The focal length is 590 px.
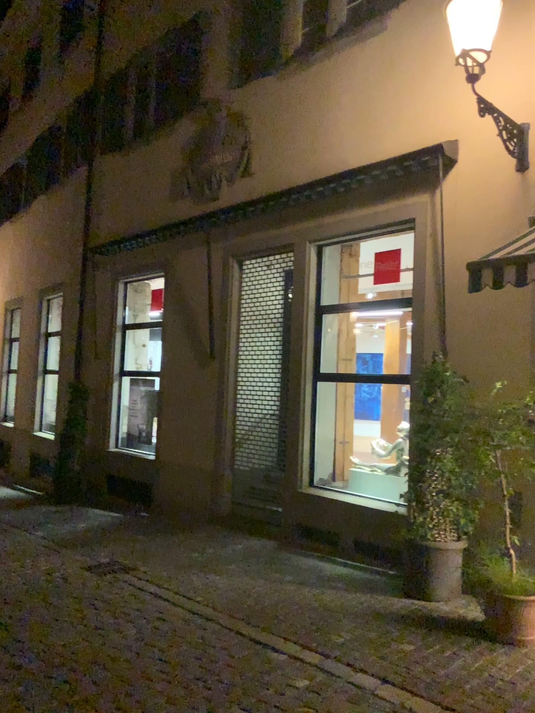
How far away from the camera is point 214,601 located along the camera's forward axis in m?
4.93

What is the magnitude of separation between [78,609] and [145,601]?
534 millimetres

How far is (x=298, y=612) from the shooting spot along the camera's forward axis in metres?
4.72

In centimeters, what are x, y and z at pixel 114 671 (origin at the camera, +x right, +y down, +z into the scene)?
(-96, 204, 374)

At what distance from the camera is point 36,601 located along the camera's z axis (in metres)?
4.72

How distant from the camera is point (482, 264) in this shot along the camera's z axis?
4.28 metres

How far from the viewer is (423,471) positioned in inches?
194

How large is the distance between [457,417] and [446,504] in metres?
0.72

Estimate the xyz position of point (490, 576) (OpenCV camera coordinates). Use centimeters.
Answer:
(164, 166, 432)

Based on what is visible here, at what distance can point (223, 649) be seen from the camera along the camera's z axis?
412 centimetres

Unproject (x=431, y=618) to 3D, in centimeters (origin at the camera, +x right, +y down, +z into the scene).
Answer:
(126, 205, 449)

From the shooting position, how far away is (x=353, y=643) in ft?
13.8

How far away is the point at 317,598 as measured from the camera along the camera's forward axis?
196 inches

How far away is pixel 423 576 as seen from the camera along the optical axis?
4.75m
